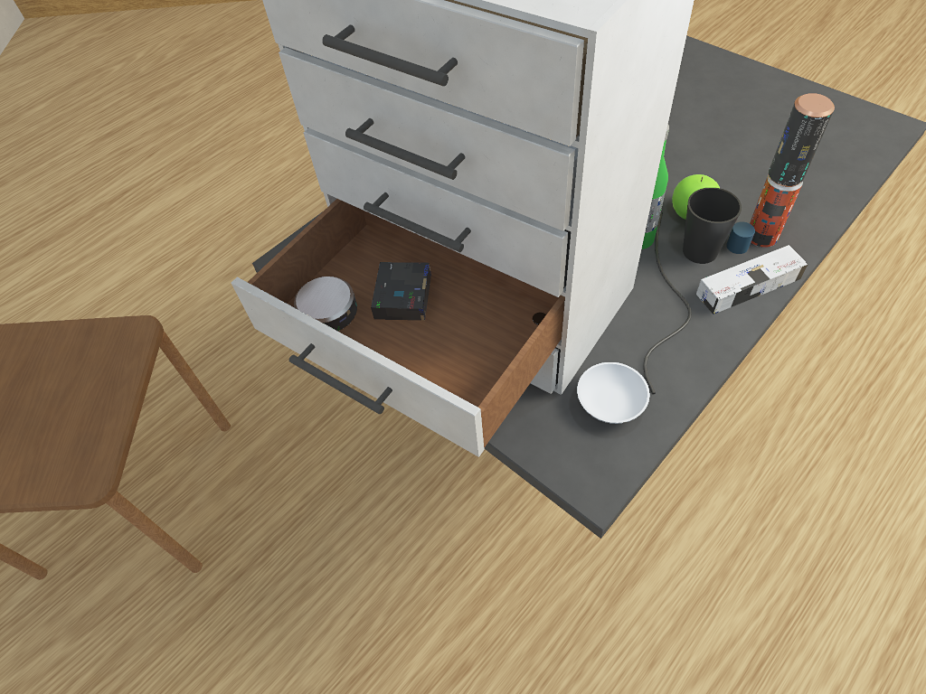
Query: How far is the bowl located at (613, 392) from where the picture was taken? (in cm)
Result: The camera is 101.1 centimeters from the bowl located at (613, 392).
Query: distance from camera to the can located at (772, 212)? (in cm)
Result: 109.6 centimeters.
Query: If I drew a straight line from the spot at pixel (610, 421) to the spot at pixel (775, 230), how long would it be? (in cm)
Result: 46.2 centimeters
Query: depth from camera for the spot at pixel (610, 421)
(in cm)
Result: Depth: 95.6 centimeters.
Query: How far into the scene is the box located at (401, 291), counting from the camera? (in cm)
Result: The box located at (401, 291) sits about 96.1 centimeters away.
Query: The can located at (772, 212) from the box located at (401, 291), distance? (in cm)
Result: 61.8 centimeters or so.
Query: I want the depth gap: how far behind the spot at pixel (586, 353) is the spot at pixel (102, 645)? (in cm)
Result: Around 48.4 centimeters, I think.
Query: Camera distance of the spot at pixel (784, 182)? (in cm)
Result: Roughly 104.5 centimeters.
